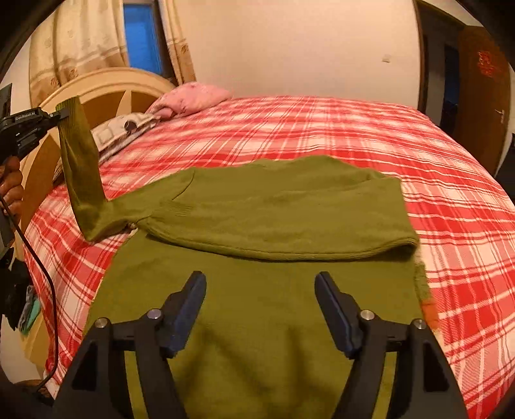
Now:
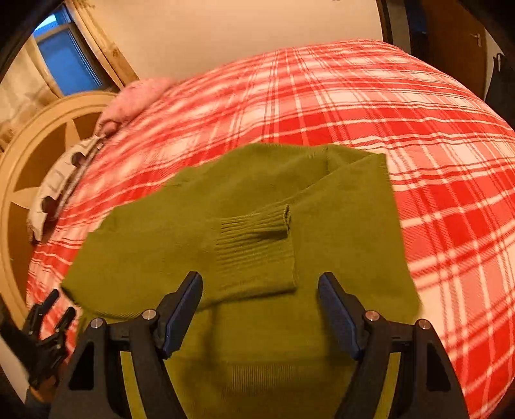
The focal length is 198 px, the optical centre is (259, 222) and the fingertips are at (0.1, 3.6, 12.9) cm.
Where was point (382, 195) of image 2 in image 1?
[396, 200]
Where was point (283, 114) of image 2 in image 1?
[338, 146]
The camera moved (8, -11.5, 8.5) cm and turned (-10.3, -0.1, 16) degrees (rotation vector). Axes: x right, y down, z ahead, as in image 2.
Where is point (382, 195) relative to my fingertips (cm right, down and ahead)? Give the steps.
Match in image 1: (396, 200)
Lens distortion: too large to triangulate
Depth by eye: about 14.2 cm
Right of the camera: about 10.4 cm
Down from the camera: about -2.2 cm
From the fingertips = (right, down, depth) - fingertips = (10.4, -2.2, 14.2) - (0.1, 3.6, 12.9) = (10.3, -5.8, 1.3) cm
Between the fingers? no
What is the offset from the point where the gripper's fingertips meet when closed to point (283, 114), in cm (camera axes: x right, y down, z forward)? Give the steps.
Match in image 1: (338, 146)
Lens distortion: too large to triangulate
Depth by eye: about 28.5 cm
Right of the camera: about 3.9 cm
Down from the camera: about -17.3 cm
From the fingertips = (right, down, depth) - fingertips = (3.9, -17.3, 28.5) - (0.1, 3.6, 12.9) = (3.8, -20.9, 15.6) cm
Between the fingers? no
